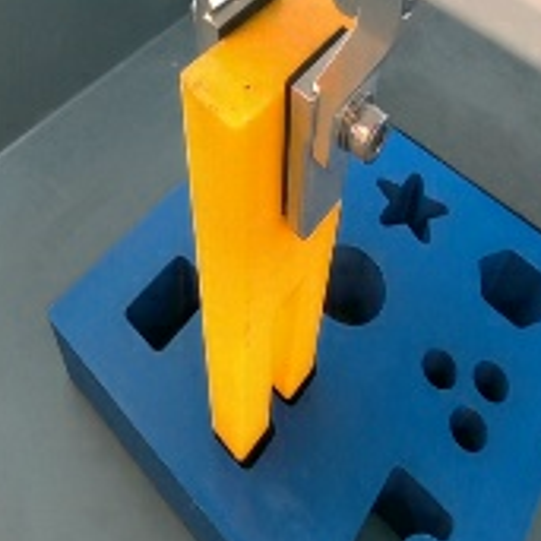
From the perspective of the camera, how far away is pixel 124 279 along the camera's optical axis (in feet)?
0.878

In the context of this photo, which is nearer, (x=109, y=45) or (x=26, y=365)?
(x=26, y=365)

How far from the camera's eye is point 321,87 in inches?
4.45

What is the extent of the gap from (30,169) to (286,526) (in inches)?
11.21

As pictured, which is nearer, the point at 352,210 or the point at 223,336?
the point at 223,336

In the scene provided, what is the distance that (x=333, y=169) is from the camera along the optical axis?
0.133m

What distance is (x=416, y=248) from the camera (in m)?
0.295

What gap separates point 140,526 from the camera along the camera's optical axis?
0.256m

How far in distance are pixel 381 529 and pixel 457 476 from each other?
5.4cm

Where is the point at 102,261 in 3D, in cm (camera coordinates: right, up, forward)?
(-9.4, 0.4, 27.2)

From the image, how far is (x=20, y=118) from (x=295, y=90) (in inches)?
13.42

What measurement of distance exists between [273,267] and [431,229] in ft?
0.582

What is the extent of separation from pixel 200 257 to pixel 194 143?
0.035m

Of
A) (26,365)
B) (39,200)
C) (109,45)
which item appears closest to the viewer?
(26,365)

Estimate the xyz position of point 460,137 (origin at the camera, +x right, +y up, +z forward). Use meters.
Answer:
(0.148, 0.078, 0.392)

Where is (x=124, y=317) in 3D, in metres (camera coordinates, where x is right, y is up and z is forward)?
(-0.077, -0.019, 0.256)

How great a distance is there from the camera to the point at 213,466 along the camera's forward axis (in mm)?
224

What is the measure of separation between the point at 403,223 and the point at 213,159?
242mm

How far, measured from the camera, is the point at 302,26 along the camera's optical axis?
0.123 metres

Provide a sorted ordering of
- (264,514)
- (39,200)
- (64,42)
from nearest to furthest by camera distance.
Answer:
(264,514)
(39,200)
(64,42)

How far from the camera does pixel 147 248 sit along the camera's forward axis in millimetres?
279

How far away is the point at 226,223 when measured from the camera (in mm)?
133

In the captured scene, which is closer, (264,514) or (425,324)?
(264,514)
